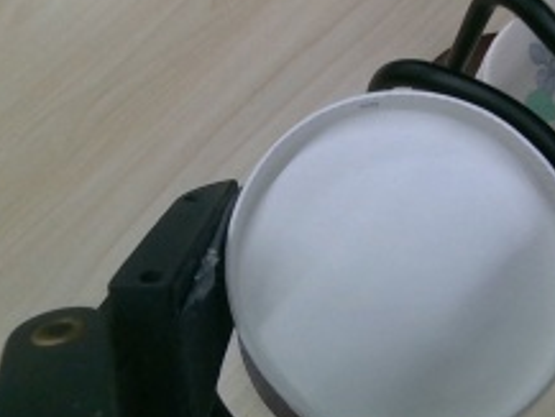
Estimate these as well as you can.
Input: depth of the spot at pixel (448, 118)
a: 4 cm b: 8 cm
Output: b
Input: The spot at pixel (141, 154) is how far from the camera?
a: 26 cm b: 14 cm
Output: a
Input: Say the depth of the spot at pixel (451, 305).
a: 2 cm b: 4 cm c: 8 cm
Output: c
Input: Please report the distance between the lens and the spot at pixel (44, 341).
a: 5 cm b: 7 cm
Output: b
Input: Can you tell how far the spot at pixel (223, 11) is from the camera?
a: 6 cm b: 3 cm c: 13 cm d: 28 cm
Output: d
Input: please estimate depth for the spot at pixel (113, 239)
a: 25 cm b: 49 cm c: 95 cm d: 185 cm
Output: a
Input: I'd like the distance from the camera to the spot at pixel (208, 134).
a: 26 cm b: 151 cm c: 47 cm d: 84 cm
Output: a
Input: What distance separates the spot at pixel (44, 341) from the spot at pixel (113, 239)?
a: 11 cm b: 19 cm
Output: b
